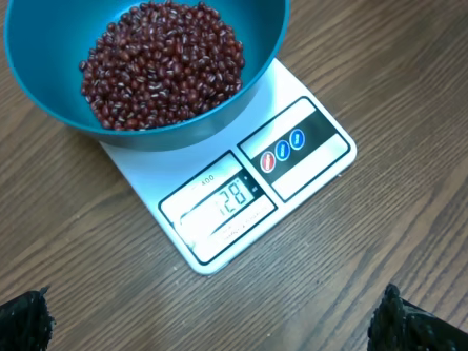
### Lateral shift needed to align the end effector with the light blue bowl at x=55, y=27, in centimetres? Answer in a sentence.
To be in line with the light blue bowl, the fingertips should slide 11.1 cm to the left.

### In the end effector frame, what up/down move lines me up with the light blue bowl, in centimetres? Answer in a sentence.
The vertical component of the light blue bowl's offset from the gripper axis, in the wrist image, is 7.0 cm up.

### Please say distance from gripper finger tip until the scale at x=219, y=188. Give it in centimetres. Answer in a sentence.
The separation between the fingertips and the scale measures 15.7 cm.

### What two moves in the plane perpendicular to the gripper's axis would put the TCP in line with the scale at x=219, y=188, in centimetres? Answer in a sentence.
The alignment correction needed for the scale at x=219, y=188 in the tool frame is 0.2 cm to the right and 3.5 cm down.

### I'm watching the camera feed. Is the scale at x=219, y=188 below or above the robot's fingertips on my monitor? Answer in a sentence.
In the picture, the scale at x=219, y=188 is above the robot's fingertips.

